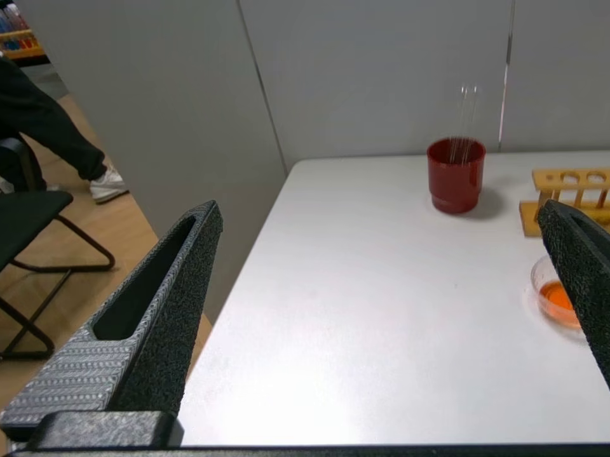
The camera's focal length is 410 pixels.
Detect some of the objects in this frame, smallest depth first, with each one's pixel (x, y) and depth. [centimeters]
dark red cup: [455, 164]; 62.0 cm
white sneaker: [110, 185]; 241.6 cm

